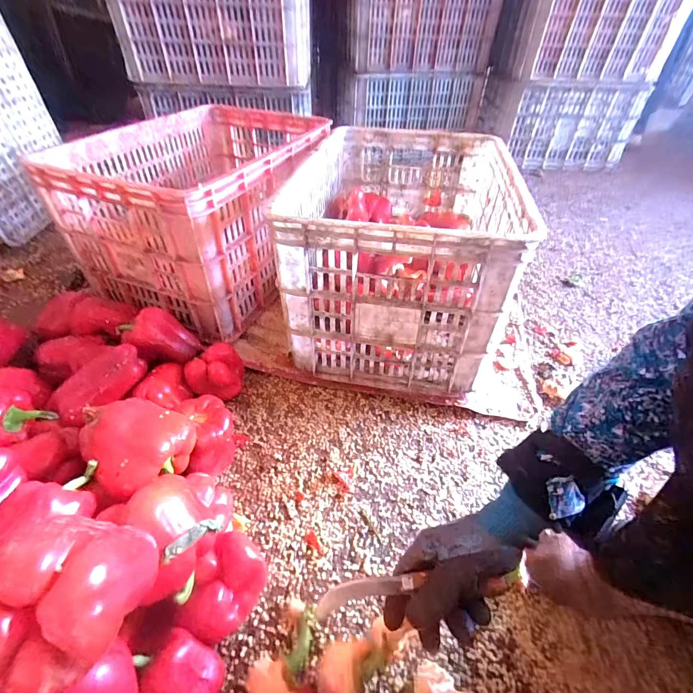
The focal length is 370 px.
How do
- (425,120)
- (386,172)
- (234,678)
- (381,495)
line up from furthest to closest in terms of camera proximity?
(425,120)
(386,172)
(381,495)
(234,678)

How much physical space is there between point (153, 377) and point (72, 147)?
467 mm

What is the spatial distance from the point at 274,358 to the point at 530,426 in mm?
457

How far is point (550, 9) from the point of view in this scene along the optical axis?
1.238 m

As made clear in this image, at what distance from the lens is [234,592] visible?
1.264 feet

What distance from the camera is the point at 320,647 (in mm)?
395

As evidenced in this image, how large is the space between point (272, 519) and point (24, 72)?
1196 millimetres

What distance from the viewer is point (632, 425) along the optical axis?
0.325 m

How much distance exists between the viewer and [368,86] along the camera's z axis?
1.364m

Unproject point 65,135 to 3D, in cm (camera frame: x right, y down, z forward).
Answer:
(-144.2, -108.3, 189.4)

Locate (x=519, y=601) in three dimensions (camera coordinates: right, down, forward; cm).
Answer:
(20.1, 29.7, 42.9)

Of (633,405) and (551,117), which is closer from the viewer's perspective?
(633,405)

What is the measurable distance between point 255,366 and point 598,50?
163.3cm

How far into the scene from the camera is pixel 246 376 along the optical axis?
661 mm

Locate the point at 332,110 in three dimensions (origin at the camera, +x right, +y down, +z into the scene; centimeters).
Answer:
(-6.1, -102.4, 159.8)

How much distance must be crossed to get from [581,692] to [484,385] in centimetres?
39.5

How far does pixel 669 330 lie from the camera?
11.98 inches

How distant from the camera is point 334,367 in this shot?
2.091 feet

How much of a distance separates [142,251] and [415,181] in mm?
624

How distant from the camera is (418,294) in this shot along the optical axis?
19.81 inches

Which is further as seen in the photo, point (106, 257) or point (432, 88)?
point (432, 88)

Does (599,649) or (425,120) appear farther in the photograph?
(425,120)

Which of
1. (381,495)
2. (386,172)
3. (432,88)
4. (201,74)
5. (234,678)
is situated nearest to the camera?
(234,678)
